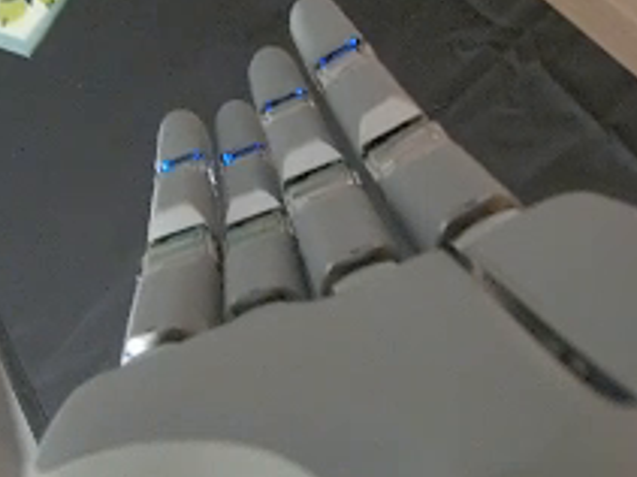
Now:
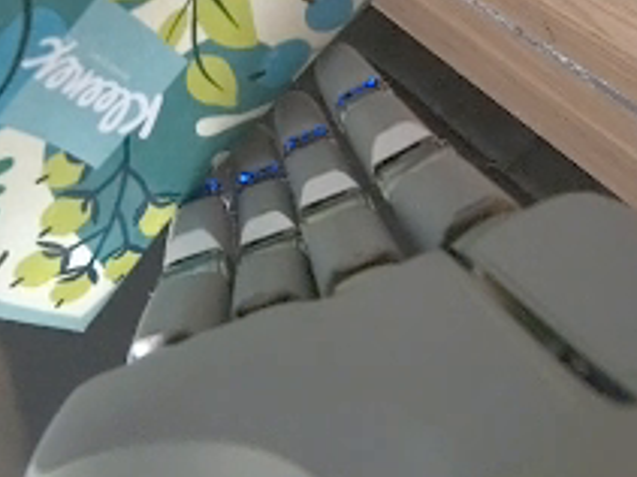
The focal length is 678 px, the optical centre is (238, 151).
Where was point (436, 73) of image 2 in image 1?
out of view
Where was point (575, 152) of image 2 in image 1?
out of view
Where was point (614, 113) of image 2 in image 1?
out of view
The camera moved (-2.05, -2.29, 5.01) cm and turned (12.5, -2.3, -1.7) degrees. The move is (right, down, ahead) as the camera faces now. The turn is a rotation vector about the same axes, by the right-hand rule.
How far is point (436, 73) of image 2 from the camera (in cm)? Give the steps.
Same point in image 1: out of view, so can't triangulate
Depth by eye: about 77.0 cm
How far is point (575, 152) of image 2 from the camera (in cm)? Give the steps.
Same point in image 1: out of view, so can't triangulate
Depth by eye: about 62.3 cm
